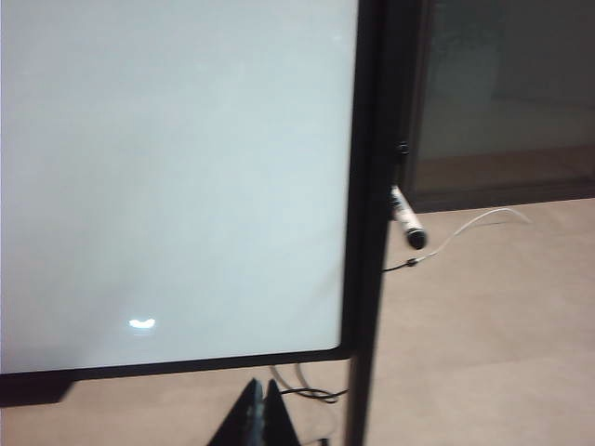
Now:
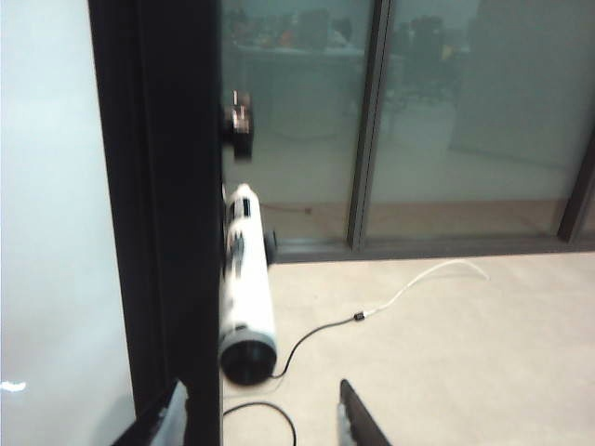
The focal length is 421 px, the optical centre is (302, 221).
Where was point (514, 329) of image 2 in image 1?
[554, 268]
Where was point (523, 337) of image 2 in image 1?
[562, 275]
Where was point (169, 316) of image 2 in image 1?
[367, 232]
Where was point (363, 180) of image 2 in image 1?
[411, 139]
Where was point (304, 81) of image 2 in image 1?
hidden
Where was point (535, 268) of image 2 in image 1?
[577, 213]
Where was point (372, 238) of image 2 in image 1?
[420, 192]
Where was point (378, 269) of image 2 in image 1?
[426, 220]
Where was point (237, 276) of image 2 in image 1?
[402, 213]
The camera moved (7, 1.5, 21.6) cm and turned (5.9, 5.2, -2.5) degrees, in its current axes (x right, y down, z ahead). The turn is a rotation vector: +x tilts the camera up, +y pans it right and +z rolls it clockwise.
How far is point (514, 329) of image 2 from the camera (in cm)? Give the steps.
Match in image 1: (554, 268)
Lens distortion: small
With the camera's turn undone = (554, 268) rotated by (-5.9, -5.2, 2.5) degrees = (505, 319)
Parallax in y = 319 - 329 = -10 px
Pixels from centre = 319 - 221 = 98 px
Depth = (focal length * move down - pixels from centre * move ahead) / parallax = (421 * 1.5 - 98 * 21.6) / (-10) = (631.5 - 2116.8) / (-10) = -1485.3 / (-10) = 148.5 cm
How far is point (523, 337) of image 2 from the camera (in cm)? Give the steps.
Match in image 1: (562, 275)
Lens distortion: small
With the camera's turn undone = (562, 275) rotated by (-5.9, -5.2, 2.5) degrees = (513, 326)
Parallax in y = 326 - 337 = -11 px
Pixels from centre = 326 - 221 = 105 px
Depth = (focal length * move down - pixels from centre * move ahead) / parallax = (421 * 1.5 - 105 * 21.6) / (-11) = (631.5 - 2268) / (-11) = -1636.5 / (-11) = 148.8 cm
